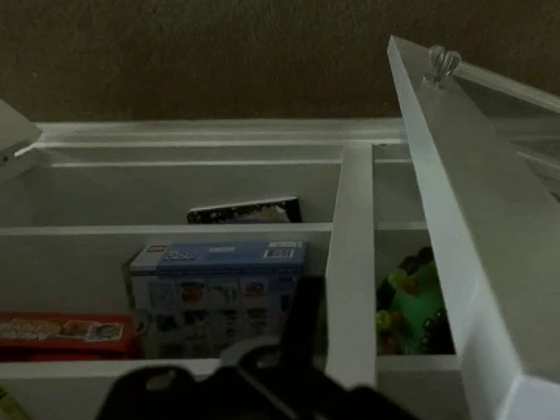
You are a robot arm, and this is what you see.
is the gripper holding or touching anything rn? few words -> nothing visible in its grasp
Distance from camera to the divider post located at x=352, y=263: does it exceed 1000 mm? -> no
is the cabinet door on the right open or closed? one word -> open
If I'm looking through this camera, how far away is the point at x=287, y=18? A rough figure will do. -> About 1041 mm from the camera.
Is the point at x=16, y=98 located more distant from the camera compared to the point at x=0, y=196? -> yes
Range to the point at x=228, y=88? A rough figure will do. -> It's about 1097 mm away.
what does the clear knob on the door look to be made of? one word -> glass
